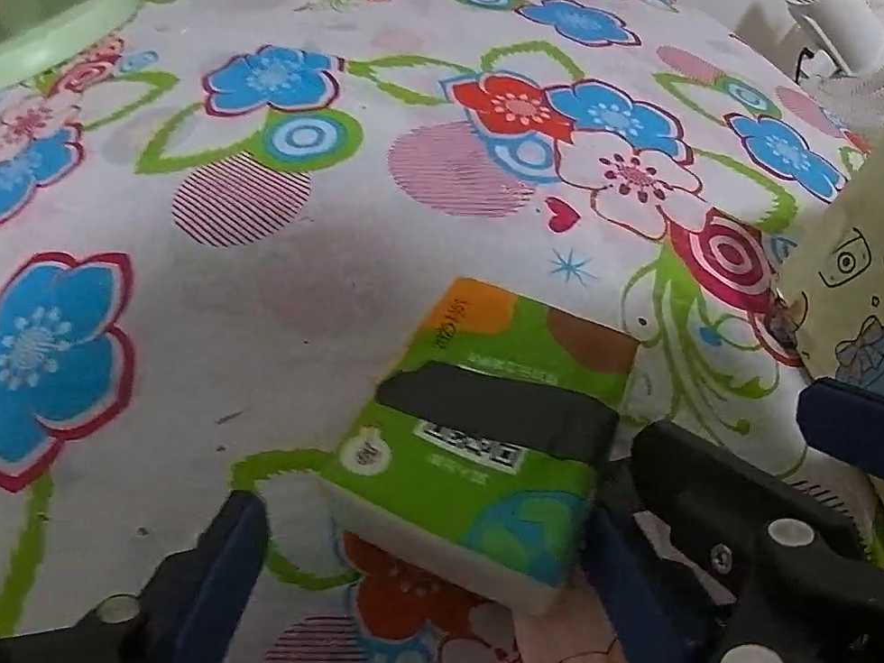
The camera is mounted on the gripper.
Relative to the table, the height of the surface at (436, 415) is 2.8 centimetres.
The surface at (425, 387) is 2.6 centimetres above the table.
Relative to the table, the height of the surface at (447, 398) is 2.7 centimetres.
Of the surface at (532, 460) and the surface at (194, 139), the surface at (532, 460) is higher.
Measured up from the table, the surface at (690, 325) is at 0.0 centimetres.
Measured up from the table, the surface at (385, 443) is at 2.7 centimetres.
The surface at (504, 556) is 3.2 centimetres above the table.
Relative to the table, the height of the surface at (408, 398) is 2.7 centimetres.
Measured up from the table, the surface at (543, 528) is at 3.2 centimetres.
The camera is 13.2 centimetres above the table.
